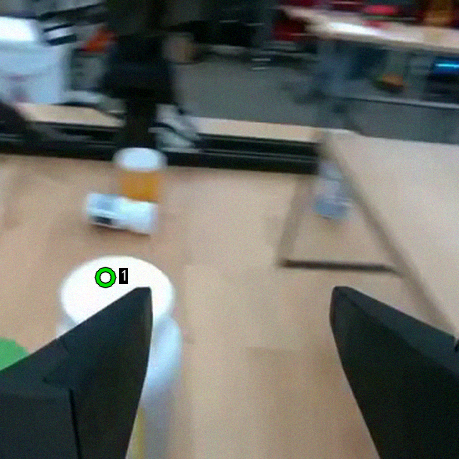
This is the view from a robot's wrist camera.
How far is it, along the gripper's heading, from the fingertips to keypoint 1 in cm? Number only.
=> 8.7
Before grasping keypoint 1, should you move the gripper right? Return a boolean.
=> false
